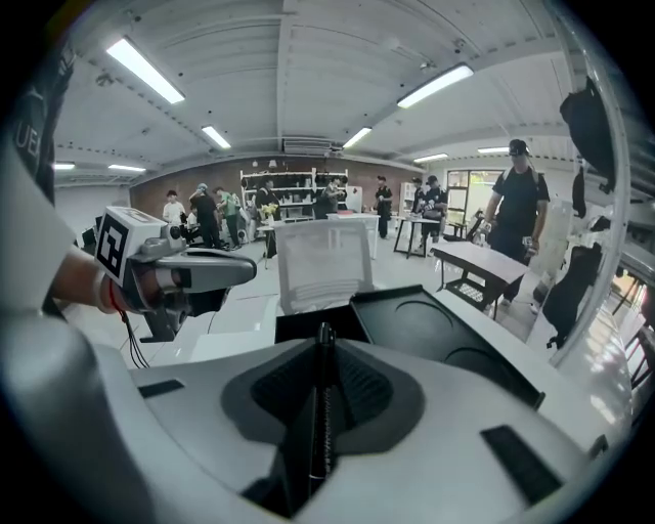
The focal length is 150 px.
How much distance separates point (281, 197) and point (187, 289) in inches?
176.92

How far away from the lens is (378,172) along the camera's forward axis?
4486mm

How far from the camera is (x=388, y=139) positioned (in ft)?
11.382

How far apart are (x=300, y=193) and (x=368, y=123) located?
2.527 metres

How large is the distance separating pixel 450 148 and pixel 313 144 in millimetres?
3828

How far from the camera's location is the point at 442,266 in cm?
116.7

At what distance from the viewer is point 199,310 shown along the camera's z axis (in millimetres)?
178

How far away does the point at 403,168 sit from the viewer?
4639mm

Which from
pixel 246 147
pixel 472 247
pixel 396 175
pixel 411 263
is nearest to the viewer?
pixel 472 247

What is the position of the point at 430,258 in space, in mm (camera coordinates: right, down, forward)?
(2104, -90, 2904)

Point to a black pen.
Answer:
(322, 410)

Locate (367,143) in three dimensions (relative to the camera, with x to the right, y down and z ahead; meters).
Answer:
(1.118, -3.543, 3.841)

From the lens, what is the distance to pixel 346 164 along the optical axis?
420.7 cm

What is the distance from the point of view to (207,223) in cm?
244.2

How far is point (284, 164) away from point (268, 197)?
2.289 meters

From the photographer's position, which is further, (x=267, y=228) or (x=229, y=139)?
(x=229, y=139)

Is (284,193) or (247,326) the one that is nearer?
(247,326)

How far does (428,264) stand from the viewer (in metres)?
2.601
